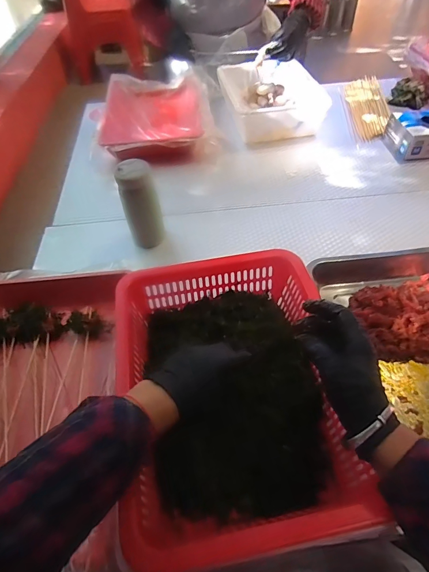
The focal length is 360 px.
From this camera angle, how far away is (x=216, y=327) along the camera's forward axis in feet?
1.66

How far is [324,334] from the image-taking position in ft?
1.21

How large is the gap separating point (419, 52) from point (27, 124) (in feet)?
6.00

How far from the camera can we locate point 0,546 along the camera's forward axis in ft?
0.71

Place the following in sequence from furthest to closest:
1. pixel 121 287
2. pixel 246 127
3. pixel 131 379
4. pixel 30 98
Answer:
1. pixel 30 98
2. pixel 246 127
3. pixel 121 287
4. pixel 131 379

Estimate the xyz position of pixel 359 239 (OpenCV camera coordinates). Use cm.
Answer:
(29.0, -9.4, 71.7)

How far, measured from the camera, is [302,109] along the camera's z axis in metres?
0.93

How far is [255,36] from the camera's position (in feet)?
3.91

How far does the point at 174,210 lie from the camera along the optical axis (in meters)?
0.80

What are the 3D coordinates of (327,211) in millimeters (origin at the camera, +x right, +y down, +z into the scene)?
(240, -157, 761)

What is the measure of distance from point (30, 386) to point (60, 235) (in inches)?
13.86

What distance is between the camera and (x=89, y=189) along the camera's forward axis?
2.755 feet

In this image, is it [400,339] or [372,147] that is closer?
[400,339]

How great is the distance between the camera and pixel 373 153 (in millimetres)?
904

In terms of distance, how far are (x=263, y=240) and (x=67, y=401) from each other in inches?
19.76

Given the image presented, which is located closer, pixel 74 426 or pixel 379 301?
pixel 74 426

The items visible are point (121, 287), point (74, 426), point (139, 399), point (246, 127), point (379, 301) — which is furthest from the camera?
point (246, 127)

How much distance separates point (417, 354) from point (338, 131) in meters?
0.66

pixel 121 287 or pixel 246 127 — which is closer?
pixel 121 287

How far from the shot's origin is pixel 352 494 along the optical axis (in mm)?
419

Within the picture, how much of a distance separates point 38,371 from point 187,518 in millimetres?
289

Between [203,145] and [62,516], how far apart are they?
80.7 centimetres

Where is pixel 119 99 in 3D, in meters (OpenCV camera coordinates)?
(-0.278, -0.543, 1.044)
